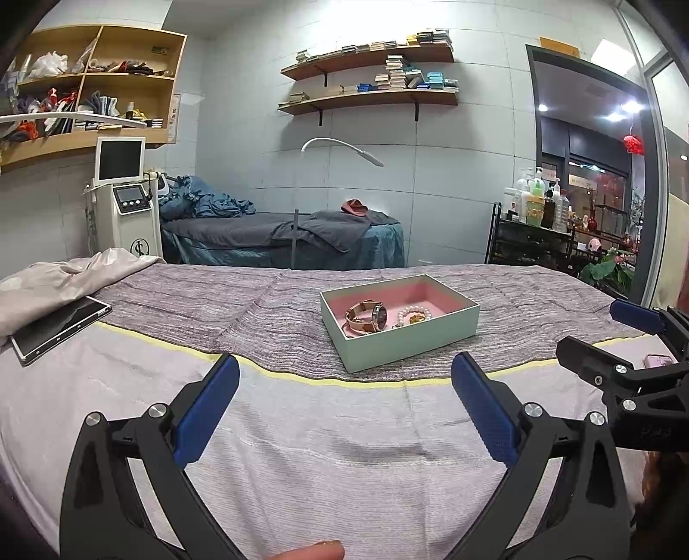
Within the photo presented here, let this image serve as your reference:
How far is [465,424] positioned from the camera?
20.2 centimetres

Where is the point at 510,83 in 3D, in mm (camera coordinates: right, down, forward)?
(972, -1133, 987)

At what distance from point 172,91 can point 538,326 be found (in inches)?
84.64

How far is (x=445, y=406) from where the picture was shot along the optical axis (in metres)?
0.23

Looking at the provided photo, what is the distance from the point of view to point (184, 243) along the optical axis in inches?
57.94

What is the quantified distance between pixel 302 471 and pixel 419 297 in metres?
0.37

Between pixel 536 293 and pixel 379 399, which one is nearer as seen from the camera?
pixel 379 399

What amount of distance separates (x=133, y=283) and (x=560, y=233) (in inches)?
54.33

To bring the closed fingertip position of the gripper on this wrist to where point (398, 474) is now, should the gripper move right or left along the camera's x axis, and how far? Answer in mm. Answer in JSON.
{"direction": "right", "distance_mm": 43}

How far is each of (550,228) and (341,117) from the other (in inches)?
56.71

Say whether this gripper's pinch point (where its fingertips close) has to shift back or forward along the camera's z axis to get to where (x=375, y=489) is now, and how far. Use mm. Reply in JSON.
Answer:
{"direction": "forward", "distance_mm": 19}

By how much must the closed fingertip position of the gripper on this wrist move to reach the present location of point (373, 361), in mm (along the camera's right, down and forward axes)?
(35, 64, 174)

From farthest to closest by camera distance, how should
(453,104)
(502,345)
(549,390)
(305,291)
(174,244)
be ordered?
(174,244), (453,104), (305,291), (502,345), (549,390)

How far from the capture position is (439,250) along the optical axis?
4.994ft

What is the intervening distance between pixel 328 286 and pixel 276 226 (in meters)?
0.68

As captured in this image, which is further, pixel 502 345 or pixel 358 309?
pixel 358 309

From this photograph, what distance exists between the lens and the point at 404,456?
17.7 centimetres

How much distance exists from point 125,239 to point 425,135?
1.78 metres

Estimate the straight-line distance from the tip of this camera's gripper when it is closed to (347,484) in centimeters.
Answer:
12.2

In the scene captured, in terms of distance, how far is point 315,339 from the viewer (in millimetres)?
368

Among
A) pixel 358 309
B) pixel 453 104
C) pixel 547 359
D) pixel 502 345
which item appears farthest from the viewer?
pixel 453 104

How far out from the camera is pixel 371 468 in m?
0.17

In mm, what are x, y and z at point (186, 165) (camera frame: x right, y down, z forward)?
(-1689, -1212, 2290)

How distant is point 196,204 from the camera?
5.597ft

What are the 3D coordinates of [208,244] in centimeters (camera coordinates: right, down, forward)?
(-77.3, -19.6, 137.0)

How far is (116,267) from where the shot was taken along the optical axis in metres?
0.53

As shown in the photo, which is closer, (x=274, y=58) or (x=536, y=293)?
(x=536, y=293)
